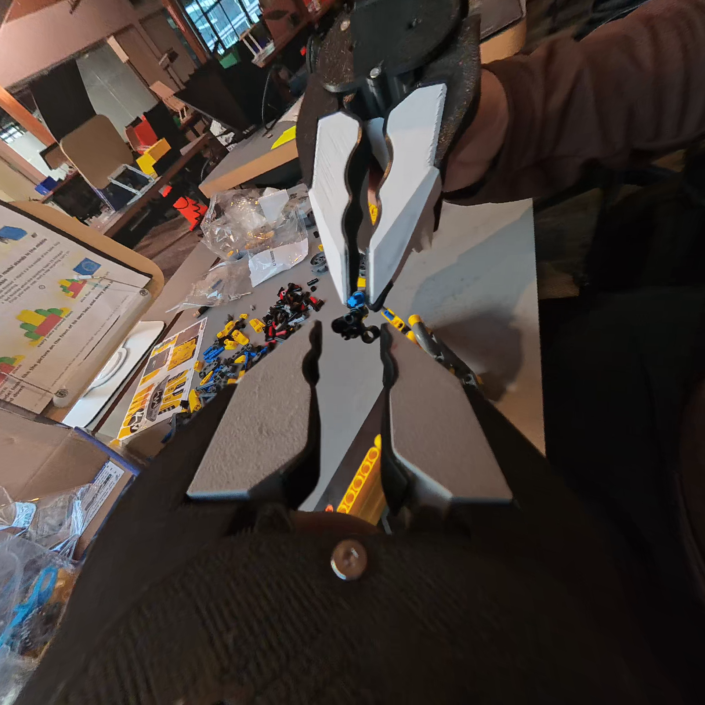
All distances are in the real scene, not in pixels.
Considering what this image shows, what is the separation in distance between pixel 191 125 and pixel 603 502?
5.975 metres

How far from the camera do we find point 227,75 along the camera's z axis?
0.890m

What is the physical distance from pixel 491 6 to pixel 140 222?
1.882 m

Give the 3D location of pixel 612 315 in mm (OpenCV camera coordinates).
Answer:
(260, -37, 296)

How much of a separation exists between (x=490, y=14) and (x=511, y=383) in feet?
1.939

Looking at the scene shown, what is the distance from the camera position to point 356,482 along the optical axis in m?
0.155

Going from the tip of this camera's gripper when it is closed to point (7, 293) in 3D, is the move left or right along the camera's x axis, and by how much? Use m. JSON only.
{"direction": "left", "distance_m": 0.485}

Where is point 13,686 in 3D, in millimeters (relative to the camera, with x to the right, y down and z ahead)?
(-200, 197, 175)

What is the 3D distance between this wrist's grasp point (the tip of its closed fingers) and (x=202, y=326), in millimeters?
430

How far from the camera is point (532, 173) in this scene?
23.8 cm

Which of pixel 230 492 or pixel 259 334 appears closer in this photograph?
pixel 230 492

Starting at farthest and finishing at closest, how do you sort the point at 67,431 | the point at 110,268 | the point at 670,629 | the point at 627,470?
the point at 110,268 > the point at 67,431 > the point at 627,470 > the point at 670,629

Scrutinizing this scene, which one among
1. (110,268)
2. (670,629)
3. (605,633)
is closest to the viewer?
(605,633)

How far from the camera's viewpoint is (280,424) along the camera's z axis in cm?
8.0

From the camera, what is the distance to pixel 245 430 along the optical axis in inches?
3.06

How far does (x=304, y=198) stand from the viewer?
51.1 centimetres

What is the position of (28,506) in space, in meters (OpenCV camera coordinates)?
(-0.328, 0.157, 0.300)

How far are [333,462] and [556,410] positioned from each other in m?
0.220

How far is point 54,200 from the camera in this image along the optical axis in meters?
4.378

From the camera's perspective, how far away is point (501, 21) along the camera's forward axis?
1.381ft

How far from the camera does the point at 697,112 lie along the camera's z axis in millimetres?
207

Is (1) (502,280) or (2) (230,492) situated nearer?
(2) (230,492)

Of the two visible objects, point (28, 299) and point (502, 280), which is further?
point (28, 299)

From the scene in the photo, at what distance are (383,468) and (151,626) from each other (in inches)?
2.02

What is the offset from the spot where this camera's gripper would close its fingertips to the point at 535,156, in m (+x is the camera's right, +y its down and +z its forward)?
(0.137, -0.132, 0.069)

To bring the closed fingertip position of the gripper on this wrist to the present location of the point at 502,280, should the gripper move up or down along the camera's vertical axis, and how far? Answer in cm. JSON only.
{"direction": "up", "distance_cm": 5.2}

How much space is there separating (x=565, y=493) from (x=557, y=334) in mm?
308
